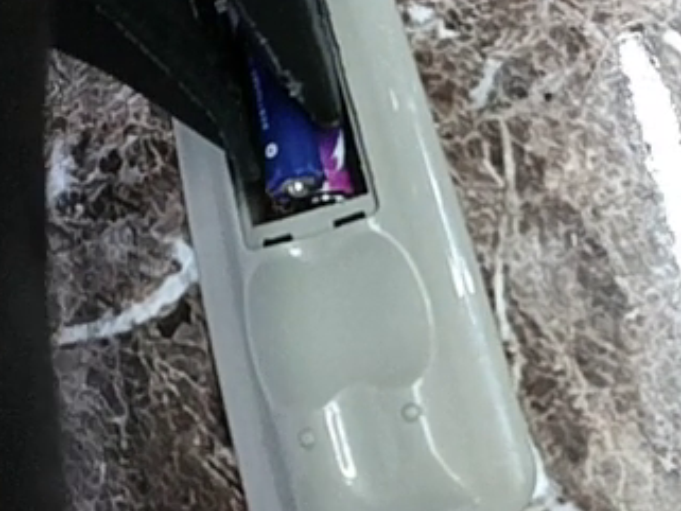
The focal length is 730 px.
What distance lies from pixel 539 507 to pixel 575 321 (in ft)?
0.116

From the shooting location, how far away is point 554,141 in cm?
13.8

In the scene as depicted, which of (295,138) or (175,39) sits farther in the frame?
(295,138)

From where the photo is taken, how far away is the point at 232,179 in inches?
4.99

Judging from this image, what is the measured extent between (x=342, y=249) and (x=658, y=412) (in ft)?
0.213

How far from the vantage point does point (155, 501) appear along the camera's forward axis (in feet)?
0.460

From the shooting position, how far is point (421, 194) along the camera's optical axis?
0.121 m

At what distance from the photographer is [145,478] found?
142 millimetres

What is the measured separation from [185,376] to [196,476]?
20 millimetres

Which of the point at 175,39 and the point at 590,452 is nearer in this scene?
the point at 175,39

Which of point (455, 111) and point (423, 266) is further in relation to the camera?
point (455, 111)

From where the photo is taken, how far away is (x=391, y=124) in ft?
0.408

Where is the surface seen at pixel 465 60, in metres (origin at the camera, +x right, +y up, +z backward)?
(0.026, 0.040, -0.145)

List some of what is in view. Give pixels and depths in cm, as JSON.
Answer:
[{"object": "remote control", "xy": [368, 363], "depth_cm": 11.4}]

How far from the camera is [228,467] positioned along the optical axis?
13.8 centimetres

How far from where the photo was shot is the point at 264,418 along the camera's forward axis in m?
0.118

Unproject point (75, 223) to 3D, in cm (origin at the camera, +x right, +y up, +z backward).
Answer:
(-6.0, 0.6, -15.8)

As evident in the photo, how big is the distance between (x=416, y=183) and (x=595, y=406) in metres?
0.052
